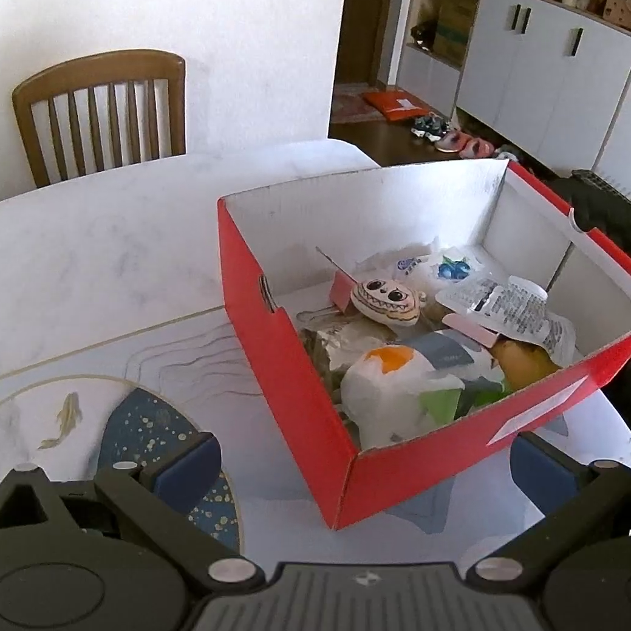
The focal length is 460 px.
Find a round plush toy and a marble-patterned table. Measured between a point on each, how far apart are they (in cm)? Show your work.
Round plush toy: at (385, 301), depth ≈ 31.0 cm
Marble-patterned table: at (37, 263), depth ≈ 37.1 cm
Offset in the image plane ≈ 35.1 cm
Depth offset = 37.1 - 31.0 = 6.1 cm
Straight-line distance = √(offset in the image plane² + depth offset²) = √(35.1² + 6.1²) = 35.6 cm
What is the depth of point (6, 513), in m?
0.061
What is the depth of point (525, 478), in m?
0.124
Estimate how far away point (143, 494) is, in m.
0.074
